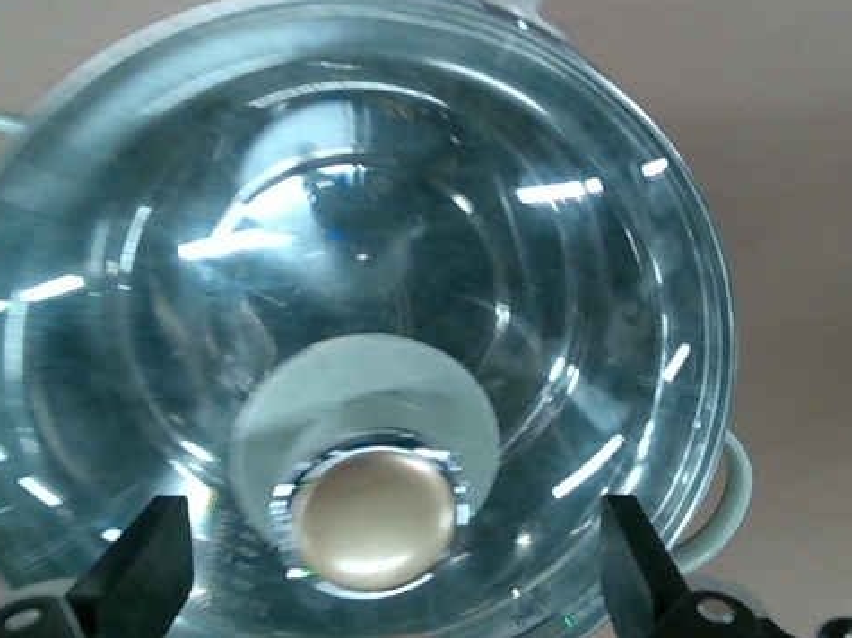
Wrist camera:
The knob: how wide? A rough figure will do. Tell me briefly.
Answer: The knob is roughly 4 centimeters across.
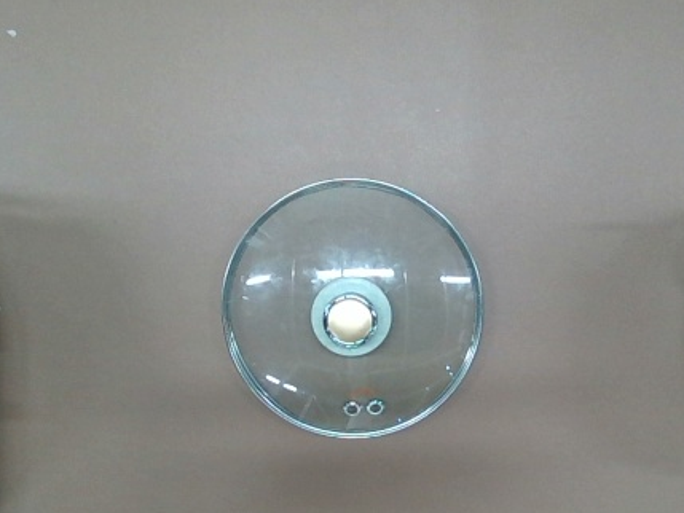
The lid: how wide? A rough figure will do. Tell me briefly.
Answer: The lid is roughly 24 centimeters across.
